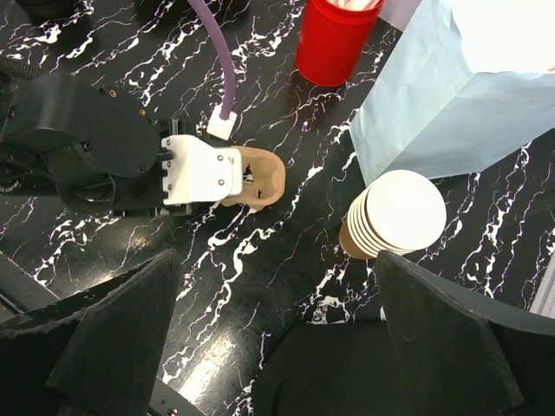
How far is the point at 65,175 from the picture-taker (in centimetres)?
21.1

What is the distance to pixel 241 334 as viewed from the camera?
45.0cm

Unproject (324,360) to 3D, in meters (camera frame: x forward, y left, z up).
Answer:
(0.403, -0.052, -0.178)

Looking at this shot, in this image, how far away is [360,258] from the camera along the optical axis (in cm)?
48.5

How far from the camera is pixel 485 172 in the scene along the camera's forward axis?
0.564 m

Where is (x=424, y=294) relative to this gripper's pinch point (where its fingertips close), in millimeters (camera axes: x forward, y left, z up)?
(-50, -44, -5)

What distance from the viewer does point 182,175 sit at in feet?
0.916

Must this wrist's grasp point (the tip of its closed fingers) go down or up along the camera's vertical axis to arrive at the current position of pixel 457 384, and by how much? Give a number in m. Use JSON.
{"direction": "down", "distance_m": 0.023}

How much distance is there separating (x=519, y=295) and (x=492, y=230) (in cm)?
10.4

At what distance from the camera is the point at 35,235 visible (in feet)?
1.501

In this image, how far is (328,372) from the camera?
39.8 cm

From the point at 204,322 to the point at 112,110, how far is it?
1.063 feet

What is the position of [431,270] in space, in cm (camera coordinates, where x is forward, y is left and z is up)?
(50.4, -22.4, -8.8)

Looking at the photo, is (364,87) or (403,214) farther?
(364,87)

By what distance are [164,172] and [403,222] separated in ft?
0.796

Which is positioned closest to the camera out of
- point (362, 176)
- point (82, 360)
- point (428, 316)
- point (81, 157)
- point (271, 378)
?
point (82, 360)

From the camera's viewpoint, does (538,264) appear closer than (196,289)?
No

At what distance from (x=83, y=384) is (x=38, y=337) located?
2.2cm

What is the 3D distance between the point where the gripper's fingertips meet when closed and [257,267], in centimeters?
33.6

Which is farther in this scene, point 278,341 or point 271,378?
point 278,341

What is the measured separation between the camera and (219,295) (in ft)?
1.513

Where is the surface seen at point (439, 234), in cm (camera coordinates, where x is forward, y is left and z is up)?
(35.7, -16.7, -2.4)

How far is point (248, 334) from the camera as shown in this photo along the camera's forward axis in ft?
1.480

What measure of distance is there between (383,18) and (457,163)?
340 millimetres

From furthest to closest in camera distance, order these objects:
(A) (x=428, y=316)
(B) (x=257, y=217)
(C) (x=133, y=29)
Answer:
1. (C) (x=133, y=29)
2. (B) (x=257, y=217)
3. (A) (x=428, y=316)

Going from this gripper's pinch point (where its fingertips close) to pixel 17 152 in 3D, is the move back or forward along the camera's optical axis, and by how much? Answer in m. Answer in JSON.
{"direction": "forward", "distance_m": 0.052}

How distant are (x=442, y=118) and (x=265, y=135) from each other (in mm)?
273
